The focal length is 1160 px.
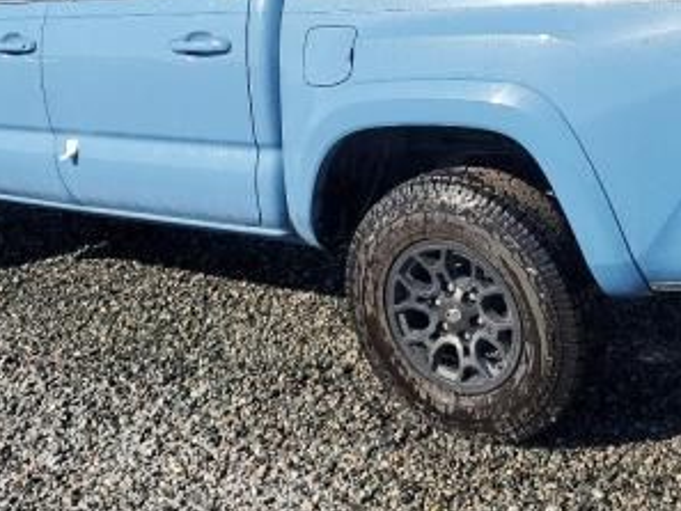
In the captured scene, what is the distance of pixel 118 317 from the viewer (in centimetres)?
475

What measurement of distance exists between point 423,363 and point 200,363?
3.45 feet

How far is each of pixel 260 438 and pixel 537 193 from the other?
1.18m

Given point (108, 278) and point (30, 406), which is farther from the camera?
point (108, 278)

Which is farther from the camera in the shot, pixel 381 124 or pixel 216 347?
pixel 216 347

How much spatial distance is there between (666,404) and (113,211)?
207 centimetres

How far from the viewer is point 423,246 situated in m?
3.42

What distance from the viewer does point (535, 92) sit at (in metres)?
3.07

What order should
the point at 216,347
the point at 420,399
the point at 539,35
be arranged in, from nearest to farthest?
1. the point at 539,35
2. the point at 420,399
3. the point at 216,347

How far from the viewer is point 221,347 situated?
440cm

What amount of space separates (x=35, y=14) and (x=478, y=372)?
213cm

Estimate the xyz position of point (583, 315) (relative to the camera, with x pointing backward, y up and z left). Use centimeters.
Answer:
(-325, -17, -68)

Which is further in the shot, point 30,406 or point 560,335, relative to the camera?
point 30,406

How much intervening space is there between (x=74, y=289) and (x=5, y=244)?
888 mm

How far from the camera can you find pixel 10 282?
5239 mm

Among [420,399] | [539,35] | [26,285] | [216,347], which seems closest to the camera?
[539,35]

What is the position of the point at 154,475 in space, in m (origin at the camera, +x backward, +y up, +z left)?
(-3.57, -0.65, 0.55)

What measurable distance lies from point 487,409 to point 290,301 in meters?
1.48

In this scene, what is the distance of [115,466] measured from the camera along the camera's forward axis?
365 centimetres

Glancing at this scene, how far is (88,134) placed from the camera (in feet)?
13.9

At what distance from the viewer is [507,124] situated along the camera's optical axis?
314cm

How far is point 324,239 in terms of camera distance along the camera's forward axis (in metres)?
3.81

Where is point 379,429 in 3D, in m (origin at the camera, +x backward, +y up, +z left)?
(-3.72, -0.55, -0.12)
